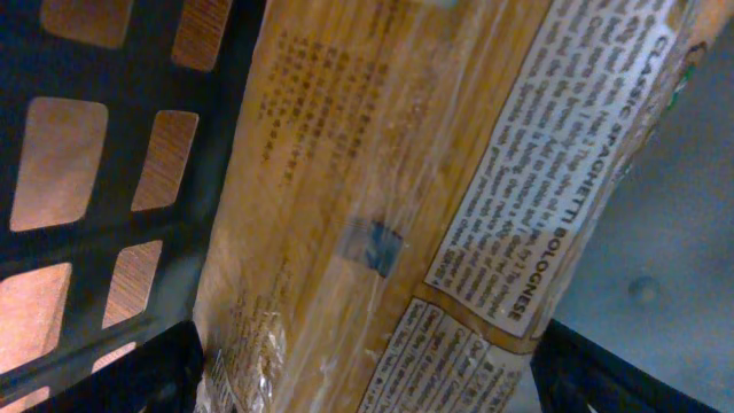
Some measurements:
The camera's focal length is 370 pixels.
Q1. How far into the scene is the point at (250,22), counting from the camera? (Unit: m)
A1. around 0.084 m

Q2. Estimate, in the real 3D scene, the distance from the point at (429,213) to the point at (250,22). (Unit: m)
A2. around 0.061 m

Q3. distance camera the point at (278,125)
(Unit: m)
A3. around 0.067 m

